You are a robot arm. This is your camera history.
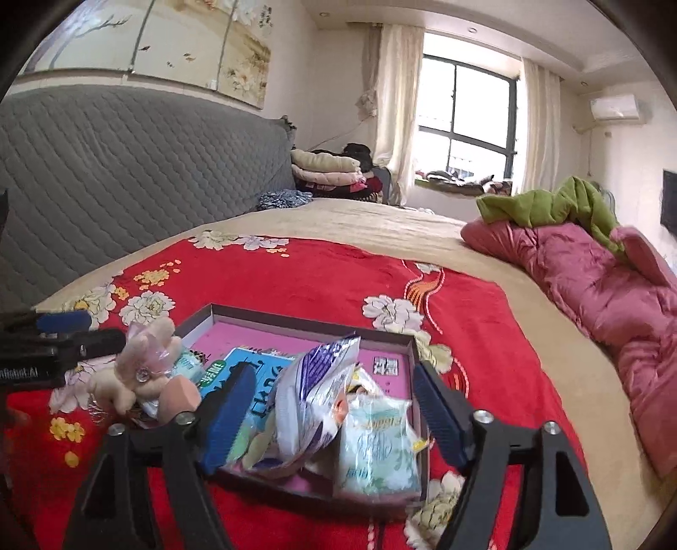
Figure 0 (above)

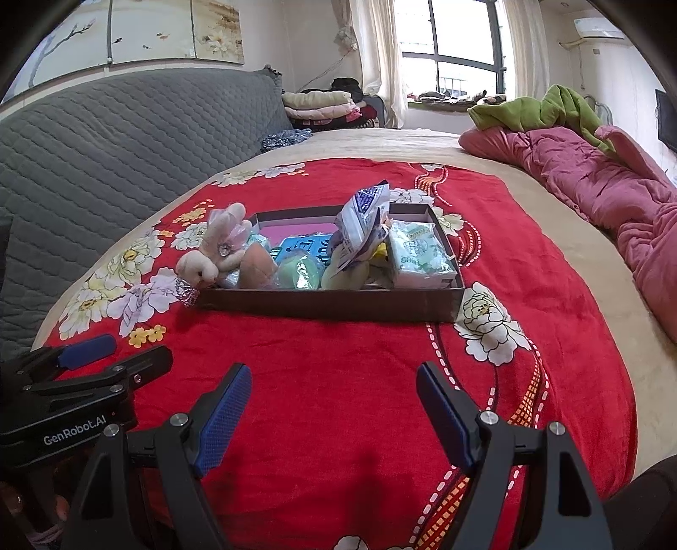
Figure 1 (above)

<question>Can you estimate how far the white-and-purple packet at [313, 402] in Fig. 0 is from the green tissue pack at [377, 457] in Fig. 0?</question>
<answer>56 millimeters</answer>
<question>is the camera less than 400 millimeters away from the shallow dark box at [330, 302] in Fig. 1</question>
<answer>yes</answer>
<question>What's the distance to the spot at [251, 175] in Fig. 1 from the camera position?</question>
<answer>701 millimeters from the camera.</answer>
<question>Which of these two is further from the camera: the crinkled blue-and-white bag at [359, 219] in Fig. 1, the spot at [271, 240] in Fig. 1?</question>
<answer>I think the spot at [271, 240] in Fig. 1.</answer>
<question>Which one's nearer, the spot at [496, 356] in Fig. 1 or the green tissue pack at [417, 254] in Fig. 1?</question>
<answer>The spot at [496, 356] in Fig. 1 is closer to the camera.</answer>
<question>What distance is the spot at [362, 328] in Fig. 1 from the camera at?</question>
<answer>238 millimeters or so.</answer>
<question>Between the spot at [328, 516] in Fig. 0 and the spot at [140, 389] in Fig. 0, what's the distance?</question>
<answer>Around 188 millimeters.</answer>
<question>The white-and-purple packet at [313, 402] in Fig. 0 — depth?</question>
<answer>147 millimeters, roughly.</answer>
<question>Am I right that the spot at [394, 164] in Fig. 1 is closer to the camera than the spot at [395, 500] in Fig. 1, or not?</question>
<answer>no</answer>
